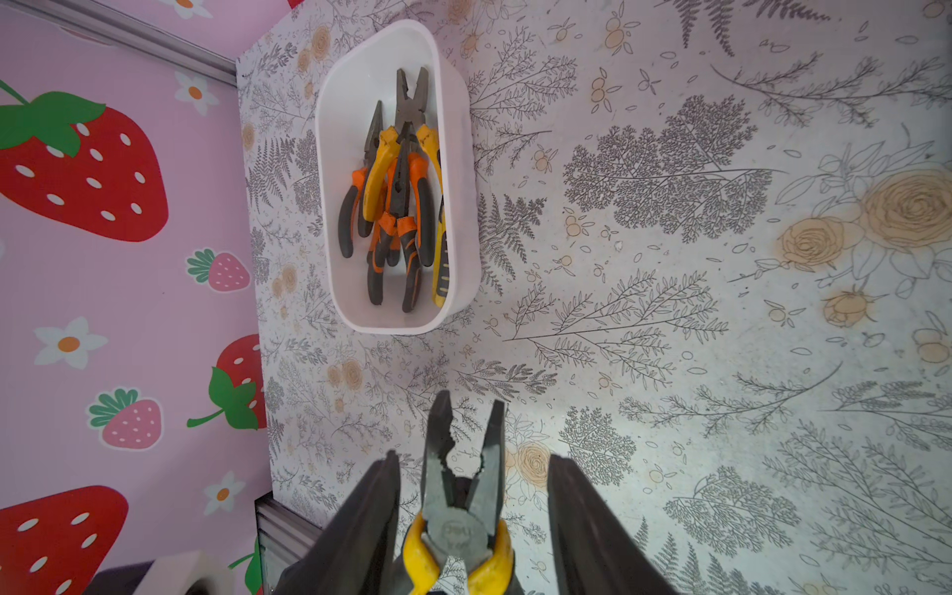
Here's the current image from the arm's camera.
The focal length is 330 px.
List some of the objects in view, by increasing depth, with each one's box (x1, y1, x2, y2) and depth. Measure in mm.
1. orange and black pliers: [368, 123, 428, 313]; 347 mm
2. orange and black pliers: [338, 101, 383, 258]; 350 mm
3. white plastic bin: [315, 20, 481, 335]; 352 mm

